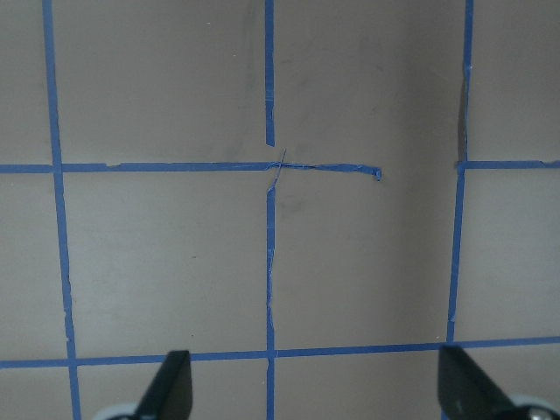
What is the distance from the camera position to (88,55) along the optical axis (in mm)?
452

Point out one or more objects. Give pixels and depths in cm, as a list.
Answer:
- table (315, 395): 52.8 cm

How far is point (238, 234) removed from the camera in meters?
0.49

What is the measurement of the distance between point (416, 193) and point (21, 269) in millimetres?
482

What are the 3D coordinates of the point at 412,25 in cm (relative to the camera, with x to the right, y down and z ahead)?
(15.5, -21.9, 47.7)

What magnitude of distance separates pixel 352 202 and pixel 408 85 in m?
0.15

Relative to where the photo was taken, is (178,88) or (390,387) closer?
(178,88)

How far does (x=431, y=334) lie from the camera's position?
531 mm

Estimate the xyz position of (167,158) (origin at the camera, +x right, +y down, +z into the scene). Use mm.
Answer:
(-132, -62, 474)

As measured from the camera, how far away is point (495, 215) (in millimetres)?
518

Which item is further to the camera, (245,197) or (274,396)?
(274,396)

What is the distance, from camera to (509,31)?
19.22 inches

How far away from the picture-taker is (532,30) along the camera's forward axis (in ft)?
1.61

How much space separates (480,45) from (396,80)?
0.11m

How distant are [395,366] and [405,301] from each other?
0.09 meters

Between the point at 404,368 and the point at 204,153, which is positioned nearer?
the point at 204,153

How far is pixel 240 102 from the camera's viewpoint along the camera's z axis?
0.47m

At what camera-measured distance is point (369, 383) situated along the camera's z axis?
1.748 feet
